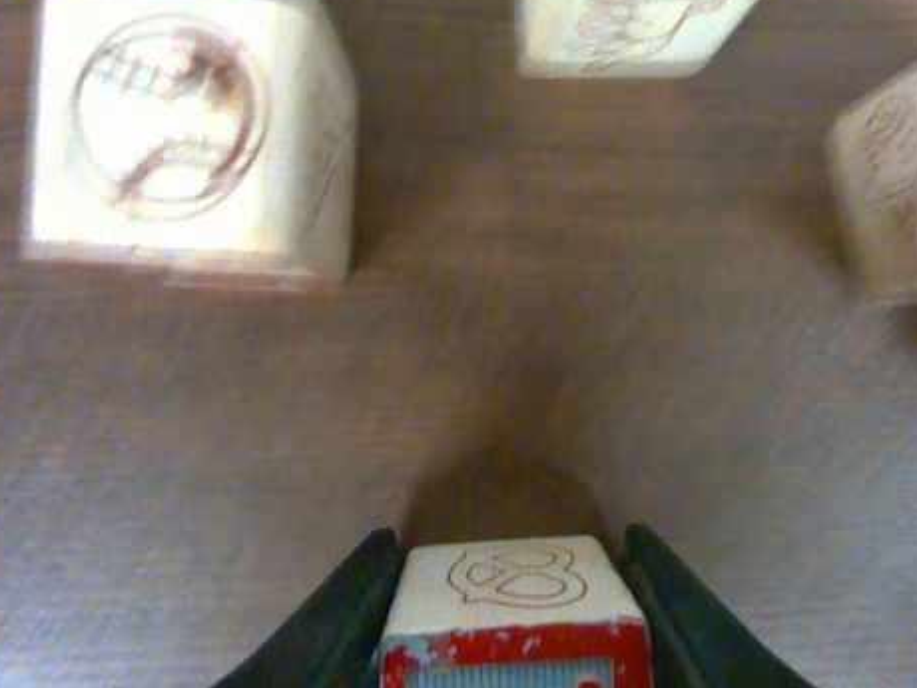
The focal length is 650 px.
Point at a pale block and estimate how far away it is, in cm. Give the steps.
Position in the image: (609, 22)
Edge pixels: (521, 24), (736, 24)
Apparent span = 736 − 521 = 215 px
Real span ≈ 3.2 cm
Distance from the camera = focal length × real span ÷ apparent span = 650 × 3.2 ÷ 215 = 9.7 cm
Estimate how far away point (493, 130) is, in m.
0.107
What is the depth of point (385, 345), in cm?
10.4
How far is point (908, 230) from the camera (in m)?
0.094
